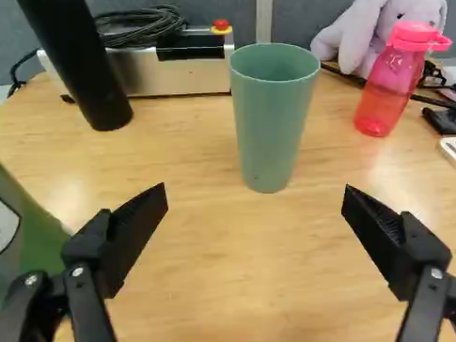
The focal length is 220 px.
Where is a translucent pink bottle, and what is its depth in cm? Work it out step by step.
Pixel: (393, 87)
Endpoints: (374, 63), (413, 90)
Size in pixels = √((413 - 374)² + (90 - 63)²) = 47 px
True size ≈ 6.9 cm
Distance = focal length · true size / size in pixels = 220 · 6.9 / 47 = 32.3 cm
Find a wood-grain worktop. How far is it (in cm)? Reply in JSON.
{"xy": [228, 279], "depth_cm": 22.5}
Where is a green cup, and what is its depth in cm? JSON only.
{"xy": [271, 121], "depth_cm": 21.4}
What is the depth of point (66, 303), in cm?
10.1
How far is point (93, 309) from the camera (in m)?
0.087
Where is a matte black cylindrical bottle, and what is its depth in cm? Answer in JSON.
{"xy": [74, 45], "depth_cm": 30.5}
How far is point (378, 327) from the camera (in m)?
0.197
